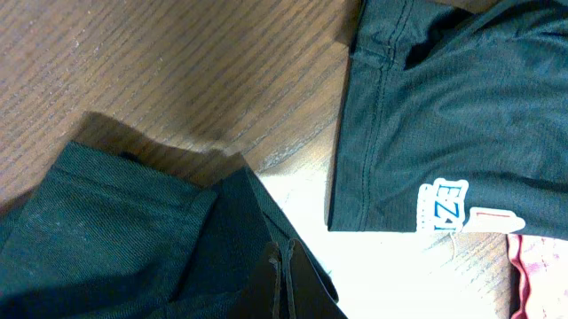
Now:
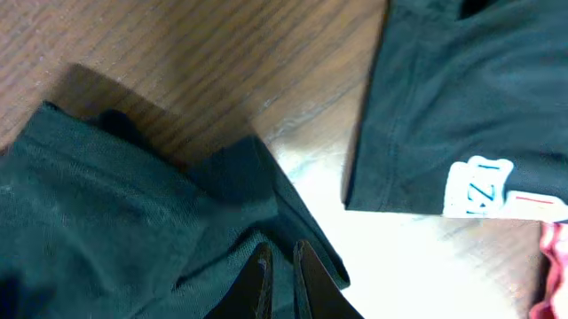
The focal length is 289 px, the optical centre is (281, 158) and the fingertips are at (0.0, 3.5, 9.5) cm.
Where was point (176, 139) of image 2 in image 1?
[179, 175]
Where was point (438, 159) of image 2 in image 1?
[406, 182]
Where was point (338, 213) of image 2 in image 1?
[323, 234]
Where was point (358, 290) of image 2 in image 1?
[347, 304]
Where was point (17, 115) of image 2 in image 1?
[44, 160]
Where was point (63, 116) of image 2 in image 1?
[83, 147]
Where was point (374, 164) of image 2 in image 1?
[351, 189]
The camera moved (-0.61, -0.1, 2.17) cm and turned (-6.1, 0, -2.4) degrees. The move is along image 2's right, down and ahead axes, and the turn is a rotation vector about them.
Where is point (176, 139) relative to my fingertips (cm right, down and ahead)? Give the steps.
Same point in image 1: (179, 175)
Lens distortion: small
Corrected for the turn = (179, 175) rotated by (6.1, 0, 2.4) degrees = (179, 140)
Parallax in x = 179 - 176 = 3 px, too small to triangulate
Depth by eye ≈ 13.2 cm
Right of the camera = (x - centre x) * depth / focal length = (176 - 281) * 13.2 / 289 = -4.8 cm
Down from the camera = (y - centre y) * depth / focal length = (139 - 158) * 13.2 / 289 = -0.9 cm
From the fingertips = (right, down, depth) - fingertips = (-4.8, -0.9, 13.2) - (0.0, 3.5, 9.5) = (-4.8, -4.4, 3.7) cm
Would the fingertips close on that exact spot? no
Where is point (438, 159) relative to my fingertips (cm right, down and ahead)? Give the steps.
Same point in image 1: (406, 182)
Lens distortion: small
Corrected for the turn = (406, 182) rotated by (6.1, 0, 2.4) degrees = (405, 156)
Parallax in x = 405 - 438 = -33 px
Pixels from centre = 405 - 281 = 124 px
Depth = (focal length * move right - pixels from centre * move ahead) / parallax = (289 * (-0.61) - 124 * 2.17) / (-33) = (-176.29 - 269.08) / (-33) = -445.37 / (-33) = 13.5 cm
Right of the camera = (x - centre x) * depth / focal length = (438 - 281) * 13.5 / 289 = 7.3 cm
Down from the camera = (y - centre y) * depth / focal length = (159 - 158) * 13.5 / 289 = 0.0 cm
From the fingertips = (right, down, depth) - fingertips = (7.3, 0.0, 13.5) - (0.0, 3.5, 9.5) = (7.3, -3.5, 4.0) cm
Would the fingertips close on that exact spot? no
